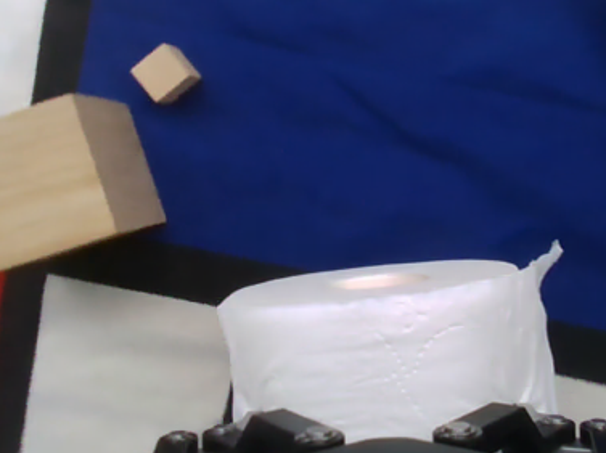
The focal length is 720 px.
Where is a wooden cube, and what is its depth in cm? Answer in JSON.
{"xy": [45, 167], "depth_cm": 29.4}
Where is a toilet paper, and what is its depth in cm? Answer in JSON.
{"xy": [376, 347], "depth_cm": 21.2}
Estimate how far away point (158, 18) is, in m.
0.348
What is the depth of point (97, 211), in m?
0.295
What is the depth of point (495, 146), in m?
0.347
